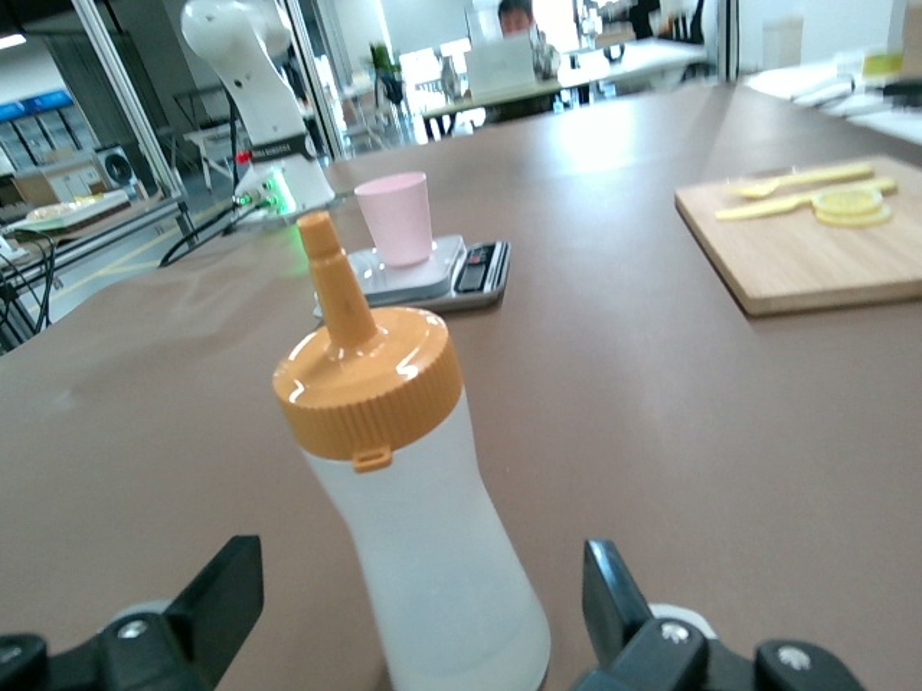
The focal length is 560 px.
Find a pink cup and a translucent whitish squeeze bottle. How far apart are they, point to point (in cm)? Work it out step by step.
Pink cup: at (395, 200), depth ≈ 55.0 cm
Translucent whitish squeeze bottle: at (369, 389), depth ≈ 13.9 cm
Gap across the image ≈ 16.2 cm
Depth gap = 55.0 - 13.9 = 41.1 cm
Total distance = sqrt(gap across the image^2 + depth gap^2) = sqrt(16.2^2 + 41.1^2) = 44.2 cm
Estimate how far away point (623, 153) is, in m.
1.013
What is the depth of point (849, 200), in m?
0.532
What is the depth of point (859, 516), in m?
0.260
